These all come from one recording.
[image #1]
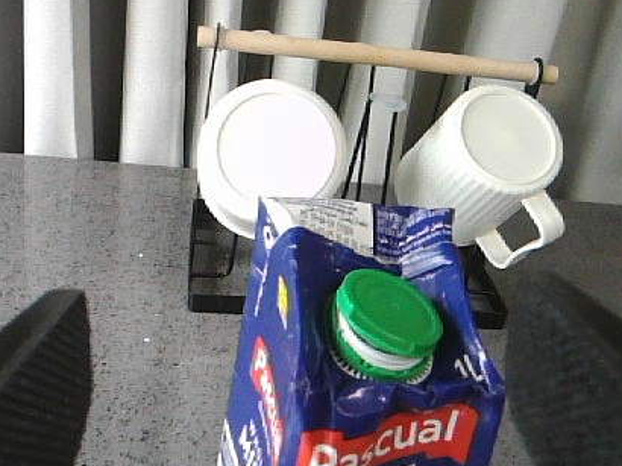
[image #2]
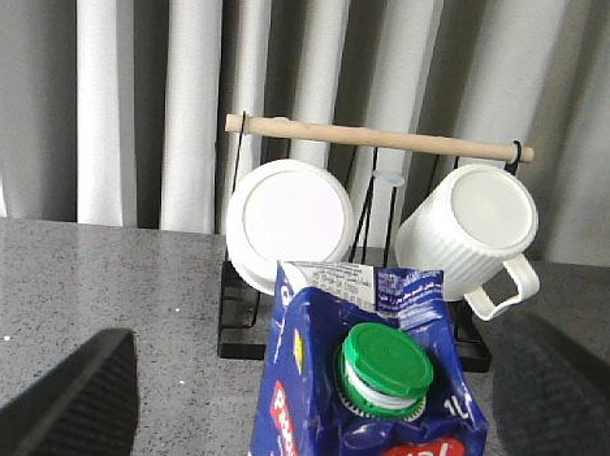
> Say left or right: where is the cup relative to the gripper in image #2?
Right
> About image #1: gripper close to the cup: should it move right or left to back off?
Left
